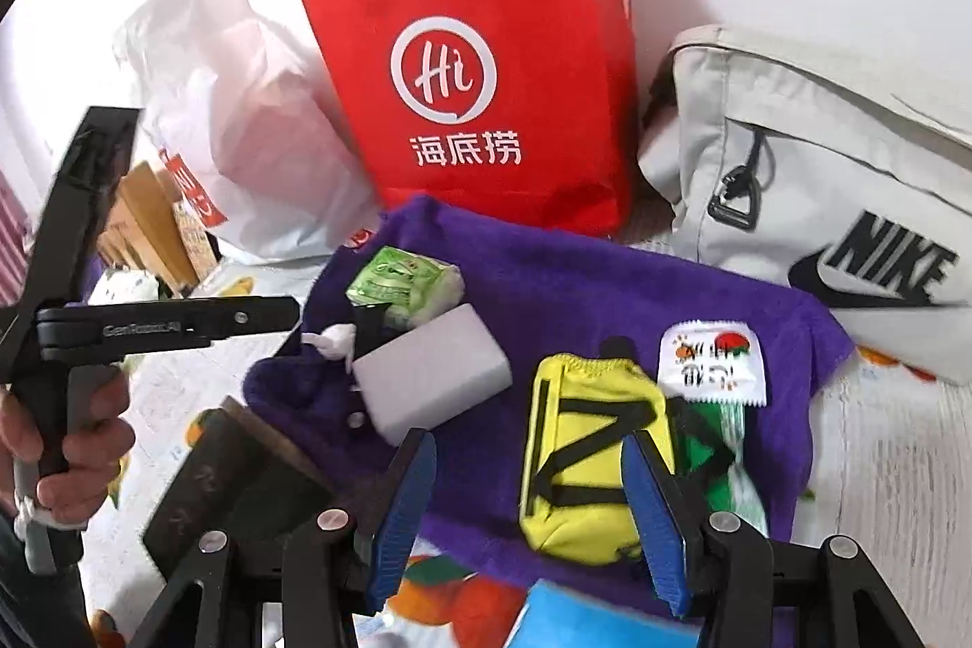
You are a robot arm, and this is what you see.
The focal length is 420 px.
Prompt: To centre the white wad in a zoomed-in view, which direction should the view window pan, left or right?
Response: left

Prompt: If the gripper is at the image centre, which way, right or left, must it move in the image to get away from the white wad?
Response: right

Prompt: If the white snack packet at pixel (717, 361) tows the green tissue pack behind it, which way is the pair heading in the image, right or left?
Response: right

